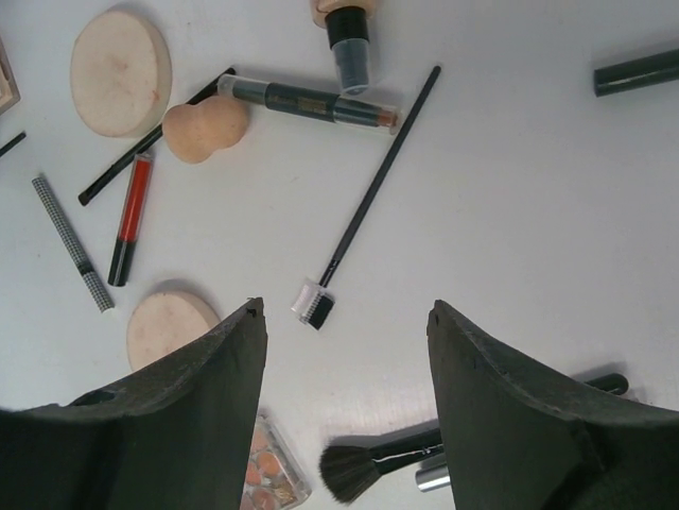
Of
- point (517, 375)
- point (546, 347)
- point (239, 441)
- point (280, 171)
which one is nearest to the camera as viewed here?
point (517, 375)

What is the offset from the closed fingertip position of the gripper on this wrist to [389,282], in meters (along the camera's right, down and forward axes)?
(0.028, 0.000, 0.130)

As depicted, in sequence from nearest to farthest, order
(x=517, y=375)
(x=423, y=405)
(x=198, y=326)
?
1. (x=517, y=375)
2. (x=423, y=405)
3. (x=198, y=326)

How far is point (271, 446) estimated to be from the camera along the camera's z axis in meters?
0.324

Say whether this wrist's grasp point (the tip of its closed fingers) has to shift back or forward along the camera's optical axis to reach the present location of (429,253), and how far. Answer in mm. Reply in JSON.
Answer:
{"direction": "forward", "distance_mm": 119}

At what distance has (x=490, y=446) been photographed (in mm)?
84

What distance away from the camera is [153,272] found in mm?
355

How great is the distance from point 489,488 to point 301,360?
0.764ft

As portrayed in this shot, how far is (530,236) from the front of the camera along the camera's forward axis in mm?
245

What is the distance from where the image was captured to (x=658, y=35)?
8.38 inches

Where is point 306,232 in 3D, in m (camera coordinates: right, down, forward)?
(-0.022, -0.015, 0.299)

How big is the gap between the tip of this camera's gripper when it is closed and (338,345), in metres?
0.154

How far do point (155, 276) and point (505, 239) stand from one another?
0.842ft

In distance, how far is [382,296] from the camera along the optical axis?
0.928 ft

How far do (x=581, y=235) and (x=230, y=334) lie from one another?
0.655ft

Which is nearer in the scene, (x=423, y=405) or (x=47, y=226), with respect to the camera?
(x=423, y=405)

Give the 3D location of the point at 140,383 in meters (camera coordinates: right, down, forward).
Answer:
(-0.036, 0.023, 0.083)

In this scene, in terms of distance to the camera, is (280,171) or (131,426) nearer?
(131,426)

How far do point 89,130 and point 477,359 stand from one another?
1.229 ft

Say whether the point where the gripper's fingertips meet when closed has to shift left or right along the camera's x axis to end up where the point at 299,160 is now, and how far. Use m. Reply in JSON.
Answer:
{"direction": "left", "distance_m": 0.028}

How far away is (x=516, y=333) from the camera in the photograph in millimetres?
253

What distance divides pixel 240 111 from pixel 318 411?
0.670 ft

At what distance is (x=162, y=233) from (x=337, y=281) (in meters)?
0.146

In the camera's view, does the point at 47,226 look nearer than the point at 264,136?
No

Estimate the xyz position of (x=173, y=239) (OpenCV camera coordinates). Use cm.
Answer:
(-12.4, -1.1, 34.4)

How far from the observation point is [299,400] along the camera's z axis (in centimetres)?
31.4

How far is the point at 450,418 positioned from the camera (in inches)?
4.57
